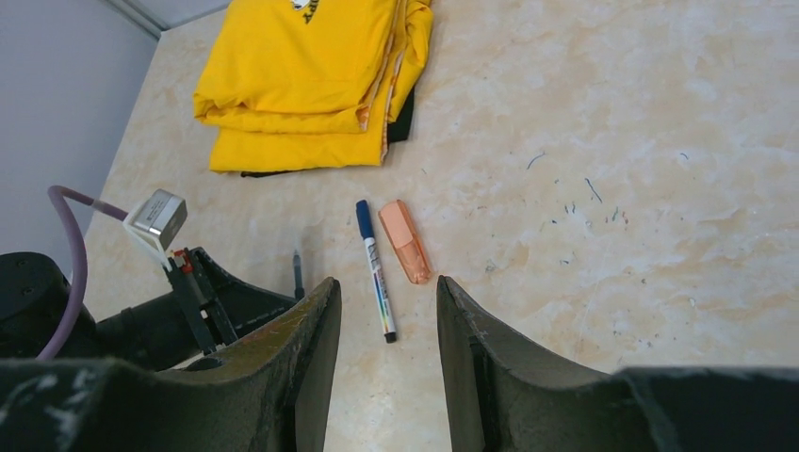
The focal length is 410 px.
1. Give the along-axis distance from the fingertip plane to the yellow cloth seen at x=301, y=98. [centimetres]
32.5 centimetres
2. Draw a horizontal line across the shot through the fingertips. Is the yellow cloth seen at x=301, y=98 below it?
no
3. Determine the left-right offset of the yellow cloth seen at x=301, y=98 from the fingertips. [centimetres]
10.6 centimetres left
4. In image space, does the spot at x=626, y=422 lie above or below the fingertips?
below
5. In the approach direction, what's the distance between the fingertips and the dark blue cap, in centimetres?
19.5 centimetres
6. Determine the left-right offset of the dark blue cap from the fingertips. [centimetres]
3.2 centimetres left
